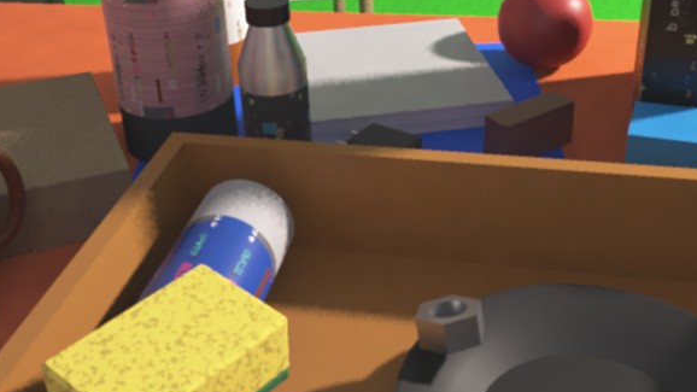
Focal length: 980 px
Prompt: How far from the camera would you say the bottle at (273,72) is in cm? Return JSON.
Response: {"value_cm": 63.9}

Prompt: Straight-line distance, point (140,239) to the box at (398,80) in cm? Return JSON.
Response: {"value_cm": 31.6}

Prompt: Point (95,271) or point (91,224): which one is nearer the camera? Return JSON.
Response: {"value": "point (95,271)"}

